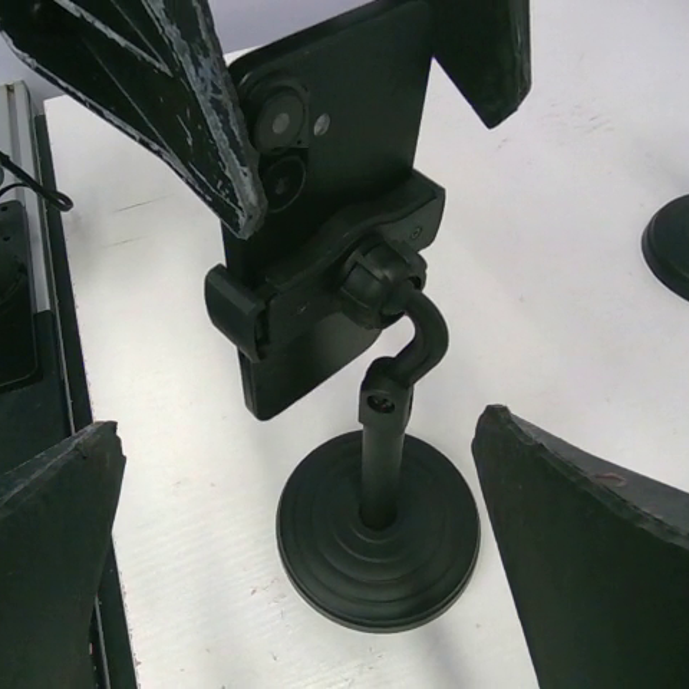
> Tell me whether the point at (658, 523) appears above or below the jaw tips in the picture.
Below.
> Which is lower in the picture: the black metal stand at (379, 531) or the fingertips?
The black metal stand at (379, 531).
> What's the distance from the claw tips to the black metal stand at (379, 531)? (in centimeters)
20.6 cm.
